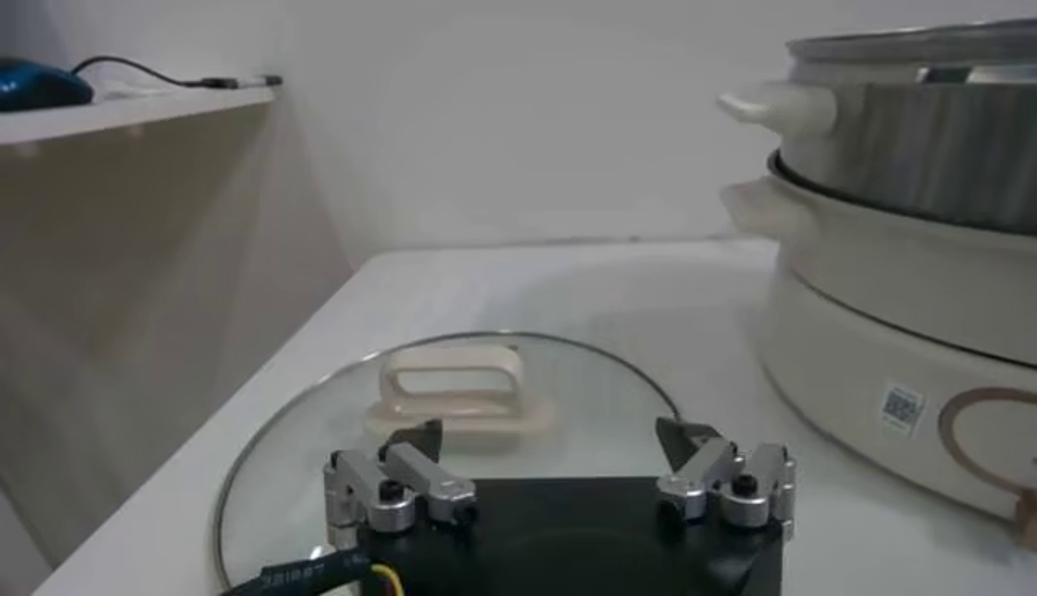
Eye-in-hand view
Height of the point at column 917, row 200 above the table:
0.16 meters.
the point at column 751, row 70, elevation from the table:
0.19 meters.
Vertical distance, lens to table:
0.23 meters.
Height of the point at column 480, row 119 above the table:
0.15 meters.
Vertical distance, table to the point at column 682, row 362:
0.00 meters.
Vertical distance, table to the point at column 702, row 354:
0.00 meters.
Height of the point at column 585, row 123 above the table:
0.14 meters.
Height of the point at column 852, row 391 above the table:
0.05 meters.
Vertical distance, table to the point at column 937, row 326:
0.10 meters.
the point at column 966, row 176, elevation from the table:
0.17 meters.
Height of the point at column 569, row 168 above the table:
0.09 meters.
